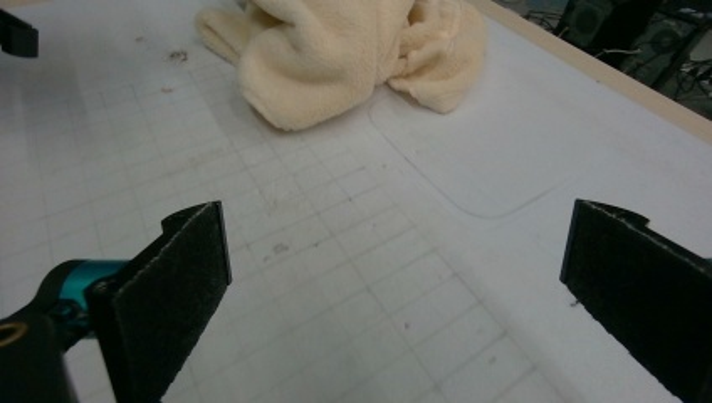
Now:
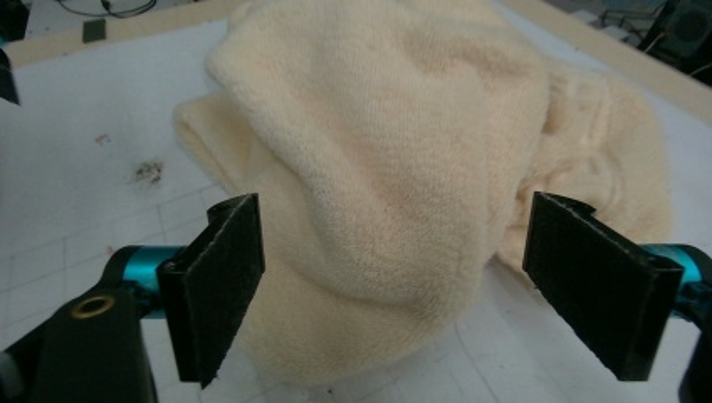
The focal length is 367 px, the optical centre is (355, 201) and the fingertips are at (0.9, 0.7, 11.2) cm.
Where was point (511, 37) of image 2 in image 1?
out of view
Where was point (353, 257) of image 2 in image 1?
[313, 48]
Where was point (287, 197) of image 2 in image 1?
[277, 34]
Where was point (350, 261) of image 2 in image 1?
[311, 50]
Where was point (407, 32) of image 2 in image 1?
out of view
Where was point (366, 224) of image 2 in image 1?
[318, 34]
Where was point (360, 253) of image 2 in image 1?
[316, 46]
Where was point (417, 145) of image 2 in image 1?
[342, 2]
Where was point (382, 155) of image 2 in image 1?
[325, 7]
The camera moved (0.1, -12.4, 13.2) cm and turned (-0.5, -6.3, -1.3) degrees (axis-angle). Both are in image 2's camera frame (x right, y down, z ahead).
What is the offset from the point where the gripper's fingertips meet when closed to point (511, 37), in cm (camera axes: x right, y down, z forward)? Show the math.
Same point in image 1: out of view, so can't triangulate
Depth ≈ 14.9 cm
Right of the camera = (x − centre x) × depth / focal length = (511 − 355) × 14.9 / 367 = 6.3 cm
Down from the camera = (y − centre y) × depth / focal length = (37 − 201) × 14.9 / 367 = -6.7 cm
Offset = (right, down, depth) − fingertips = (6.3, -6.7, 14.9) − (0.9, 0.7, 11.2) = (5.4, -7.4, 3.7) cm
Would closing now pinch that exact spot? no
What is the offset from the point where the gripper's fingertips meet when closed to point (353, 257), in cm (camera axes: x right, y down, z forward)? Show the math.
Same point in image 1: (313, 48)
Lens distortion: small
Corrected for the turn = (313, 48) rotated by (0.5, 6.3, 1.3) degrees = (357, 45)
Parallax in y = 45 − 257 = -212 px
Pixels from centre = 45 − 201 = -156 px
Depth = (focal length × move down − pixels from centre × move ahead) / parallax = (367 × (-12.4) − (-156) × 13.2) / (-212) = (-4550.8 − (-2059.2)) / (-212) = -2491.6 / (-212) = 11.8 cm
Right of the camera = (x − centre x) × depth / focal length = (353 − 355) × 11.8 / 367 = -0.1 cm
Down from the camera = (y − centre y) × depth / focal length = (257 − 201) × 11.8 / 367 = 1.8 cm
Offset = (right, down, depth) − fingertips = (-0.1, 1.8, 11.8) − (0.9, 0.7, 11.2) = (-1.0, 1.1, 0.6) cm
Would closing now pinch that exact spot? maybe
